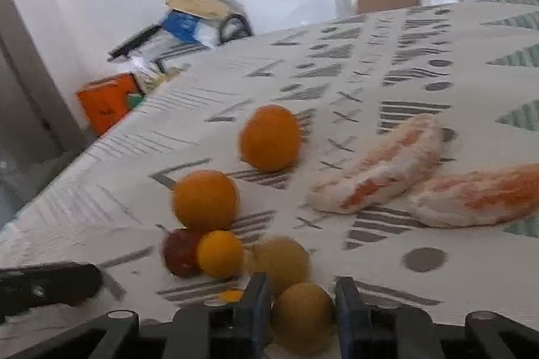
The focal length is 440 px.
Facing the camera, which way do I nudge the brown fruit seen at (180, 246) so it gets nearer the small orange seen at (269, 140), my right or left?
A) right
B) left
B
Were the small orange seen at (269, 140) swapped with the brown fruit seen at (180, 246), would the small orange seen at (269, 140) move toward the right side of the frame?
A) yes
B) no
B
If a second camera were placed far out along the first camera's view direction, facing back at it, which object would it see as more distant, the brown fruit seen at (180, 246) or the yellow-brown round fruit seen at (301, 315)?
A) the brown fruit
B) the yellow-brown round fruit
B
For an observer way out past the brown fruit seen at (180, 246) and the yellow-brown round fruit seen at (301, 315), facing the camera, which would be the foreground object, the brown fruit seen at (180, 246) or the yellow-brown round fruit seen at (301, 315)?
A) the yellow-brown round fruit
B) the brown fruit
B
